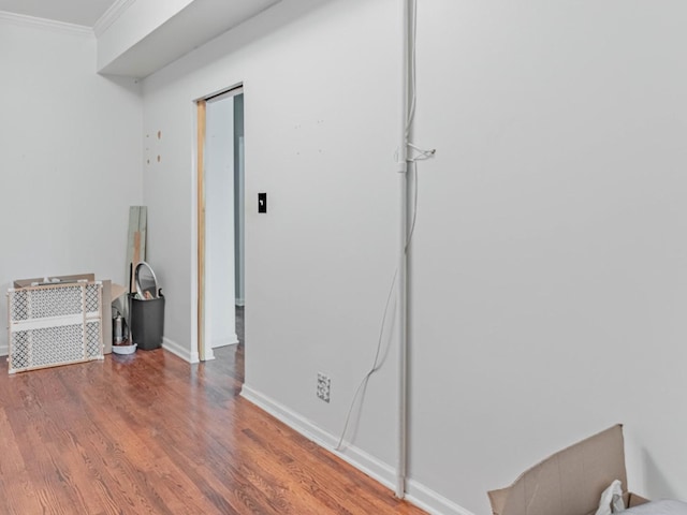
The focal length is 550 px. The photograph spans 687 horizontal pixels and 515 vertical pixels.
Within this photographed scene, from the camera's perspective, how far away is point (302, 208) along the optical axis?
9.47ft

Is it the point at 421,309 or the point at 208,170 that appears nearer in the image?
the point at 421,309

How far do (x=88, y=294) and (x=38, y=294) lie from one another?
0.35m

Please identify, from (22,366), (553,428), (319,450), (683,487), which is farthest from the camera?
(22,366)

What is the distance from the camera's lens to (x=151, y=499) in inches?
88.4

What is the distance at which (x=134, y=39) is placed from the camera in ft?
12.6

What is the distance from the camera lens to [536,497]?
127cm

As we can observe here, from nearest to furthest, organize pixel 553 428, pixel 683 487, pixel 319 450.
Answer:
pixel 683 487, pixel 553 428, pixel 319 450

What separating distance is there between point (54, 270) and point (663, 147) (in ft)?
15.0

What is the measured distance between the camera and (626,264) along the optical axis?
155cm

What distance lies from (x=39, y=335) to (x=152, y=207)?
139 centimetres

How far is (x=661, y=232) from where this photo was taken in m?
1.47

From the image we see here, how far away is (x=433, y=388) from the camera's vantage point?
2154 millimetres

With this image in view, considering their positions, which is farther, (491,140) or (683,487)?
(491,140)

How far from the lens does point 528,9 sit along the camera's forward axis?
177 cm

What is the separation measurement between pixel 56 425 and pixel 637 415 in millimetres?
2846

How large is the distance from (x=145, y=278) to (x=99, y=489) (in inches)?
109

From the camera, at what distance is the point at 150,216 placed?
485cm

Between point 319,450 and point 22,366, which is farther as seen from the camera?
point 22,366

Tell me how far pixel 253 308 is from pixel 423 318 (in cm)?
144

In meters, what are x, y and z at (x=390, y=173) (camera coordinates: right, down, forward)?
(0.20, -0.36, 2.31)

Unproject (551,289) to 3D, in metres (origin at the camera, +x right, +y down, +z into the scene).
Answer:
(0.66, 0.10, 1.74)

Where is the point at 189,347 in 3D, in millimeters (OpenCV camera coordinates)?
(-1201, 699, 4262)
